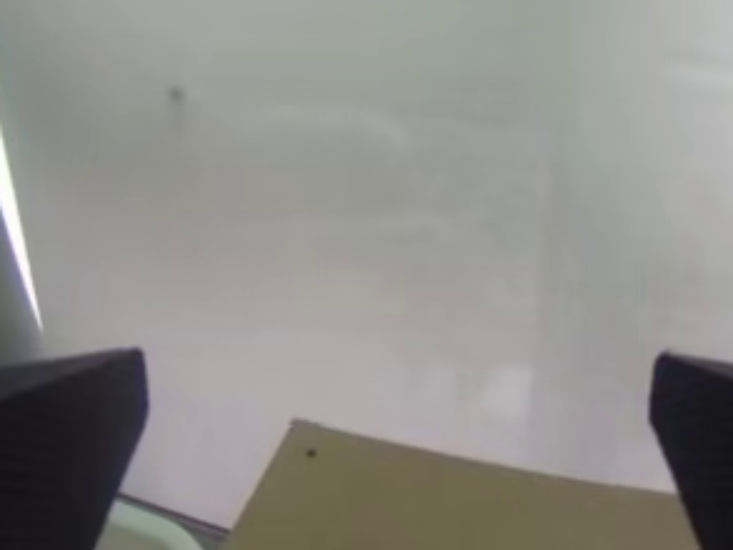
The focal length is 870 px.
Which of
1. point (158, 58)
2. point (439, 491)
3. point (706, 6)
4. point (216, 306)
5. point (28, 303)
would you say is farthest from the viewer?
point (28, 303)

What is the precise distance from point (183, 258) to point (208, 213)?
62 mm

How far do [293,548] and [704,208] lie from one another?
0.347m

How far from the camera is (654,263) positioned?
586 mm

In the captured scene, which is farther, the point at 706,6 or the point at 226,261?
the point at 226,261

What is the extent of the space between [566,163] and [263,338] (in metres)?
0.328

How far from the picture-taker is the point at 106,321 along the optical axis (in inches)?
33.22

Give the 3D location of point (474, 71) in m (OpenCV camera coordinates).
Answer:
(0.071, -0.133, 0.553)

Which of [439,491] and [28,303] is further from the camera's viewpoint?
[28,303]

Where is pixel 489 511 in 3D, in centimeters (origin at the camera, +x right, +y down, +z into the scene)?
(7.8, 15.4, 54.2)

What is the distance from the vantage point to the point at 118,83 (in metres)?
0.667

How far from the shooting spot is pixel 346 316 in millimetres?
714

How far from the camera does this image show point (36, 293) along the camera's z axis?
0.867 metres

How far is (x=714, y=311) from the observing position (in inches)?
23.23

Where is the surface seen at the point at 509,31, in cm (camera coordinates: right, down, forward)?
(9.1, -15.4, 52.8)

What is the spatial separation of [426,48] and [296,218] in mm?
185

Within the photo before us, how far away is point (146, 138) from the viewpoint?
0.687 m

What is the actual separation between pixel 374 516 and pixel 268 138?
0.945 ft

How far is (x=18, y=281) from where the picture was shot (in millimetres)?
873

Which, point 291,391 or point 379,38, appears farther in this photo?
point 291,391

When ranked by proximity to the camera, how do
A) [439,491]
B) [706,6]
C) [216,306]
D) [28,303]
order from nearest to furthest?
[706,6] → [439,491] → [216,306] → [28,303]

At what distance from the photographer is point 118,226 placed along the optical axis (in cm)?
75.7

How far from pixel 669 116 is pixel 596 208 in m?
0.086
